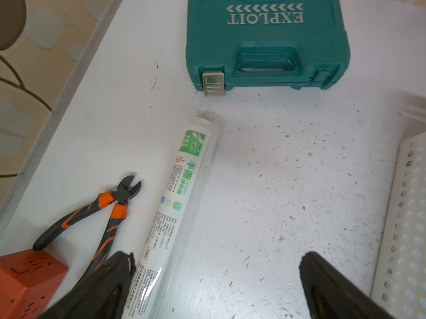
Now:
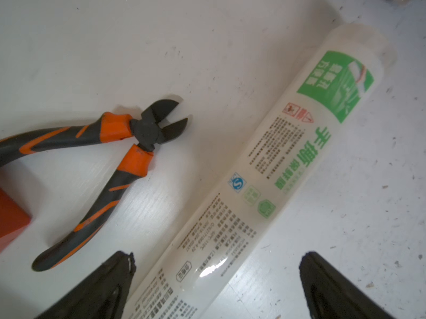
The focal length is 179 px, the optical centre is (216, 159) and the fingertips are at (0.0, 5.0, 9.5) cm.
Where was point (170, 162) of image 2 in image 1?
[138, 207]
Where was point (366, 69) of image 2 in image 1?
[199, 132]
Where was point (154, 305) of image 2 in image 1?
[136, 279]
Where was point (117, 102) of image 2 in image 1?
[104, 187]
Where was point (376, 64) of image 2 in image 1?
[203, 129]
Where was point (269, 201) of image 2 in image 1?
[177, 201]
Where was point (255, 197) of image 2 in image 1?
[170, 202]
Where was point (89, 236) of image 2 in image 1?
[101, 260]
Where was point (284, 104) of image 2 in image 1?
[175, 158]
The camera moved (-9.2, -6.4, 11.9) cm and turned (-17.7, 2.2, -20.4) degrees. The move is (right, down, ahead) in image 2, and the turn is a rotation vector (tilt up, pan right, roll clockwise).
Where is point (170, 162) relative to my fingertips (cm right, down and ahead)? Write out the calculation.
Match in image 1: (138, 207)
Lens distortion: small, but non-square pixels can throw off triangulation
Depth by eye ≈ 14.8 cm
Right of the camera = (x − centre x) × depth ÷ focal length = (170 − 216) × 14.8 ÷ 179 = -3.8 cm
Down from the camera = (y − centre y) × depth ÷ focal length = (162 − 159) × 14.8 ÷ 179 = 0.2 cm
Offset = (right, down, depth) − fingertips = (-3.8, 0.2, 14.8) − (0.0, 5.0, 9.5) = (-3.8, -4.8, 5.3) cm
Is that point where the fingertips would close? no
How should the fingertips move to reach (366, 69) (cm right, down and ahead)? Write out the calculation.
Match in image 1: (199, 132)
Lens distortion: small
Without the rotation = (199, 132) rotated by (17.7, -2.2, 20.4) degrees = (212, 65)
Shift in x = 212 − 366 = -154 px
Pixels from centre = 212 − 216 = -4 px
Depth = (focal length × move right − pixels from centre × move ahead) ÷ shift = (179 × (-9.2) − (-4) × 11.9) ÷ (-154) = (-1646.8 − (-47.6)) ÷ (-154) = -1599.2 ÷ (-154) = 10.4 cm
Right of the camera ≈ 8.7 cm
Down from the camera ≈ -4.9 cm
Offset = (right, down, depth) − fingertips = (8.7, -4.9, 10.4) − (0.0, 5.0, 9.5) = (8.7, -9.9, 0.9) cm
Is that point where the fingertips would close? no
